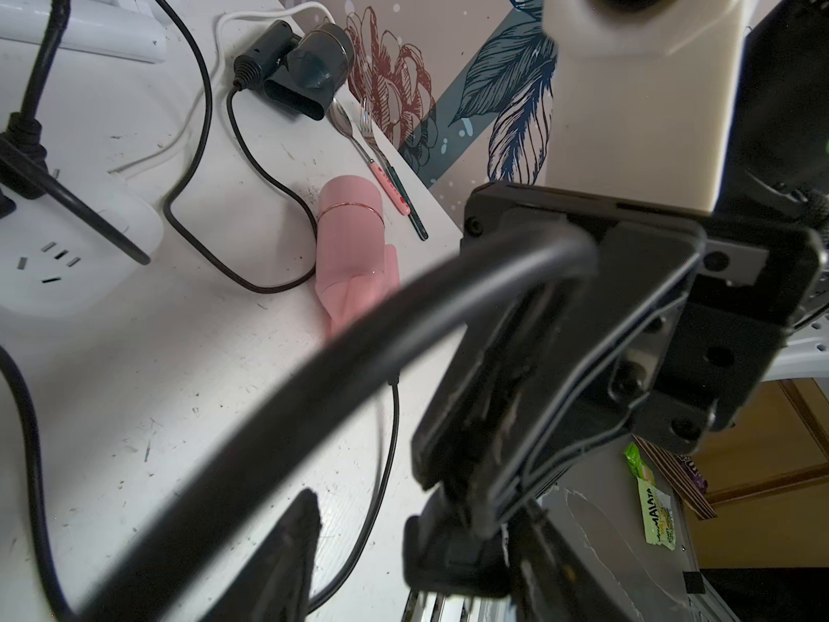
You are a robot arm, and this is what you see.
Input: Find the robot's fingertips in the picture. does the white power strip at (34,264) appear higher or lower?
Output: higher
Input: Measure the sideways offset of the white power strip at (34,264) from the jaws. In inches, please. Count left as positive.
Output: 8
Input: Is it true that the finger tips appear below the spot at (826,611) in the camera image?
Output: no
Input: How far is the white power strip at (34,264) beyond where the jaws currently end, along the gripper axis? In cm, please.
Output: 11
